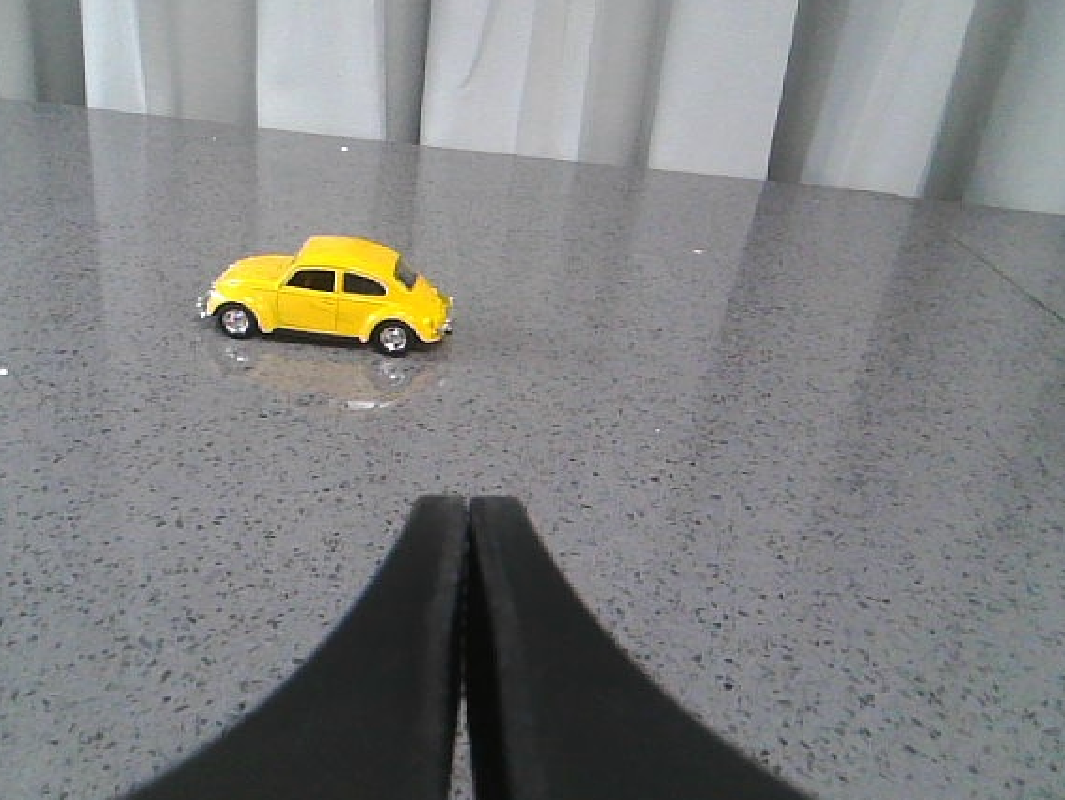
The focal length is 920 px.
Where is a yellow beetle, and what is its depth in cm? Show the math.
Position in the image: (349, 285)
Endpoints: (218, 279), (449, 304)
Span in the image = √((449 - 218)² + (304 - 279)²) = 232 px
Actual span ≈ 10.3 cm
Depth = focal length · actual span / span in the image = 920 · 10.3 / 232 = 40.8 cm
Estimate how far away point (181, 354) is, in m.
0.389
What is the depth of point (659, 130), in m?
0.724
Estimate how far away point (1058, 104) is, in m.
0.692
